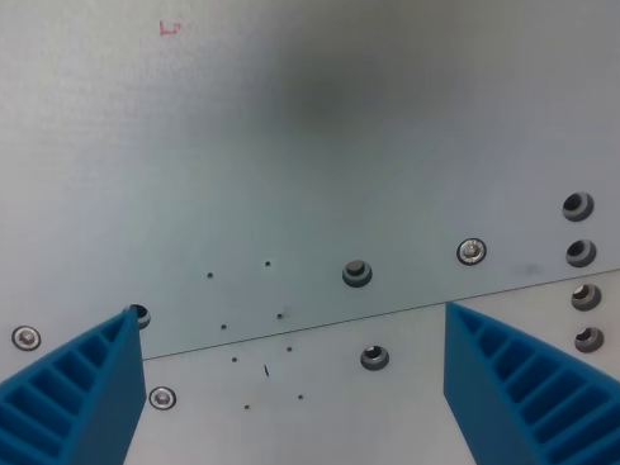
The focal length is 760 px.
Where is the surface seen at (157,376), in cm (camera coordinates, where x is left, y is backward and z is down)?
(7.5, -37.3, 7.1)

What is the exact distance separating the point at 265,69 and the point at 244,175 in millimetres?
47

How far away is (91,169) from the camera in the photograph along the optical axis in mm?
333

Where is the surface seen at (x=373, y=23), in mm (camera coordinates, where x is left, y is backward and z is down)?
(-25, -316, -84)

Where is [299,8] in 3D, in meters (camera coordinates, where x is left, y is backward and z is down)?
(0.004, -0.313, -0.090)

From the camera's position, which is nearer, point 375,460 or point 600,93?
point 600,93

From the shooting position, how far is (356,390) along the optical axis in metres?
0.381

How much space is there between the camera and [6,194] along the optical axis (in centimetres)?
33.5

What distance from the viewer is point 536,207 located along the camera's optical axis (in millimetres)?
349

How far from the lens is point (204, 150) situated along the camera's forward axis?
0.332 m

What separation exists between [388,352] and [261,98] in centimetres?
13.9

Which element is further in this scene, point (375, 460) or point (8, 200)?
point (375, 460)

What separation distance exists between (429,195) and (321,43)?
8.2cm

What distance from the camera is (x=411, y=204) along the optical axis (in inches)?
13.63

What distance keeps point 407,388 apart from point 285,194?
0.119m

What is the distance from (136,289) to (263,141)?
0.093m

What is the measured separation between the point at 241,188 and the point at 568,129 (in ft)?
0.469

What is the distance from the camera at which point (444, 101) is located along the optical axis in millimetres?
329

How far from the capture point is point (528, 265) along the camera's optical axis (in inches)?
14.15

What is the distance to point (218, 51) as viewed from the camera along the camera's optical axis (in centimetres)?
31.7
